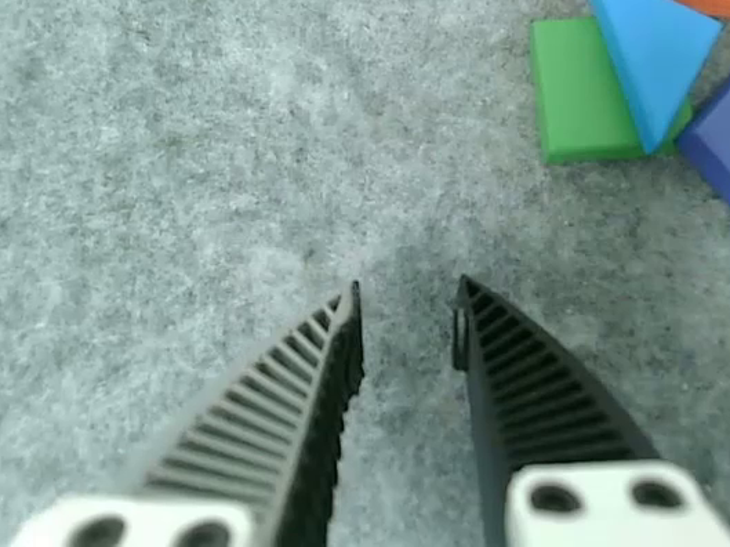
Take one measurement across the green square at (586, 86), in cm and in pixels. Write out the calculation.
True size ≈ 3.4 cm
Opposite edges: (580, 18), (593, 159)
Apparent size = √((593 - 580)² + (159 - 18)²) = 142 px
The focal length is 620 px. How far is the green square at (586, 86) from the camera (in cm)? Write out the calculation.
Distance = focal length × true size / apparent size = 620 × 3.4 / 142 = 14.8 cm
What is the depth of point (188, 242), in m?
0.151
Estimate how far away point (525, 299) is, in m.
0.143
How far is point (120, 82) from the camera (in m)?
0.162
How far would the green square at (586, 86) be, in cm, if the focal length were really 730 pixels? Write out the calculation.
Distance = focal length × true size / apparent size = 730 × 3.4 / 142 = 17.5 cm
